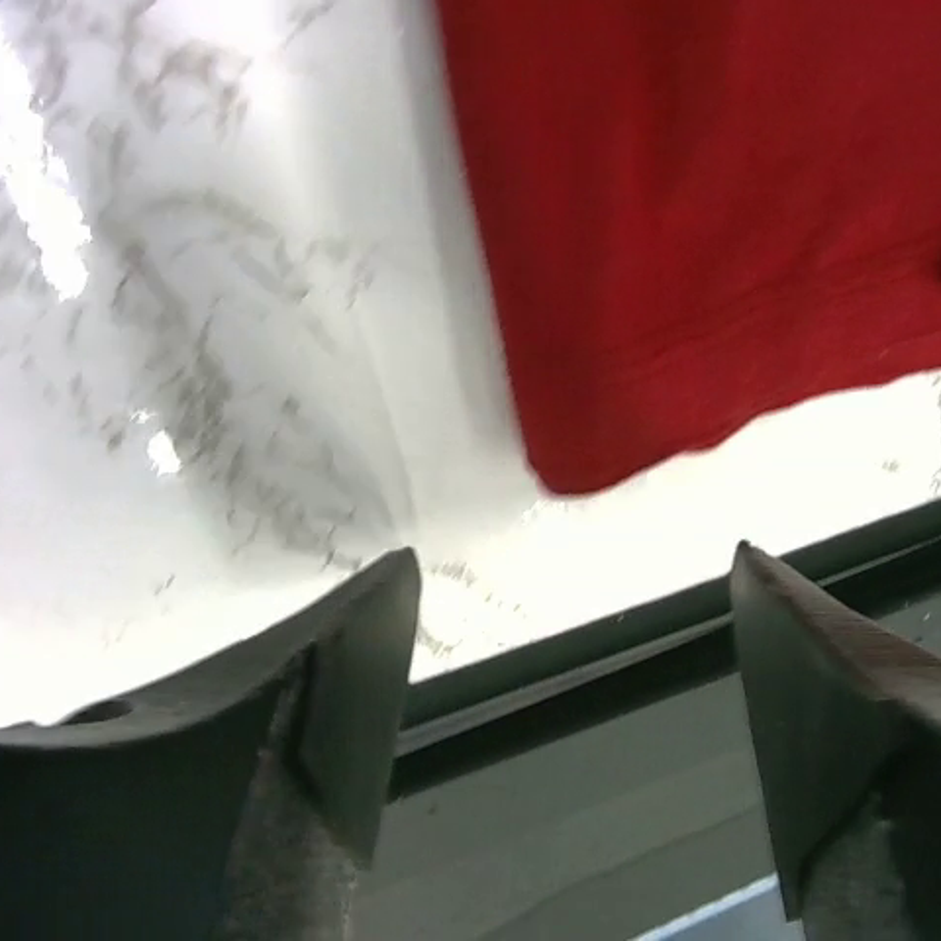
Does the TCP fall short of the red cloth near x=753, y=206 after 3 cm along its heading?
yes
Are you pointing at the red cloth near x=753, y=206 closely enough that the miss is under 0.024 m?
no
